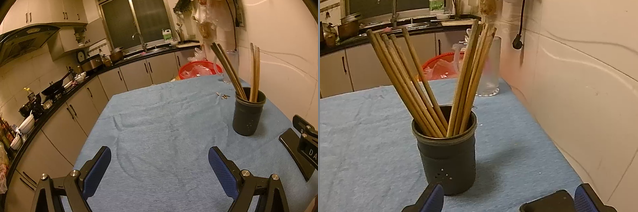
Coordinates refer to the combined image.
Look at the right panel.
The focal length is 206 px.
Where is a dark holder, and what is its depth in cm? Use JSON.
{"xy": [448, 157], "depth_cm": 22.6}
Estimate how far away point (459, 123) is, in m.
0.255
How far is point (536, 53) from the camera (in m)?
0.626
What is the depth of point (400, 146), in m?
0.346
